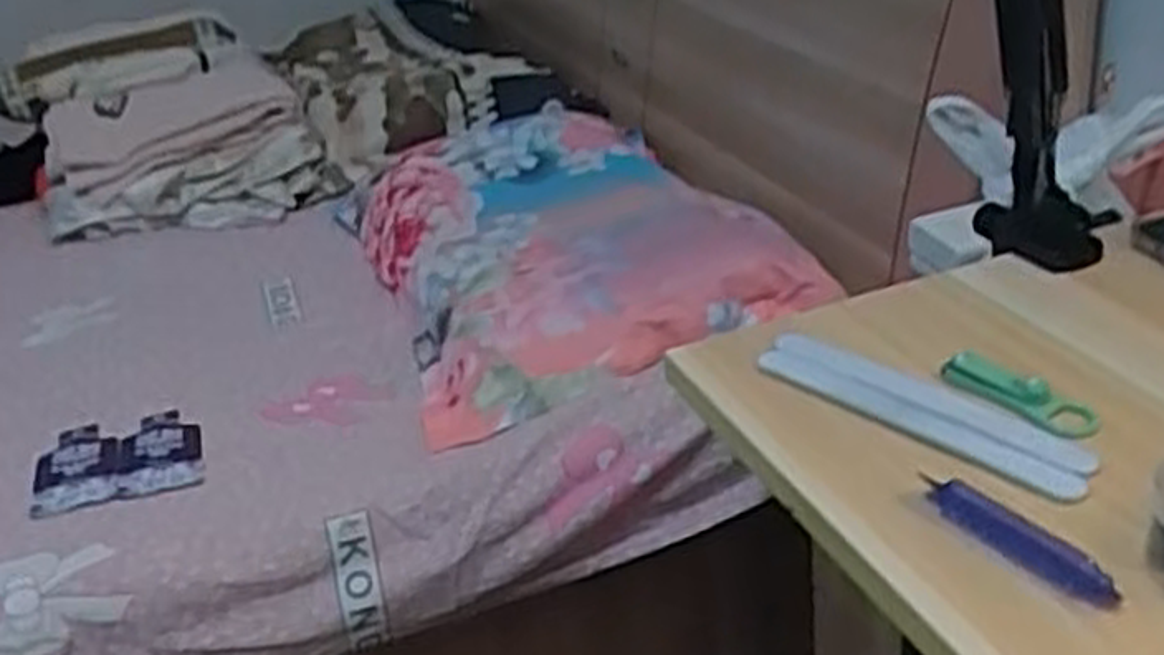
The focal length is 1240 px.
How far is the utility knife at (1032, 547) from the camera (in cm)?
48.6
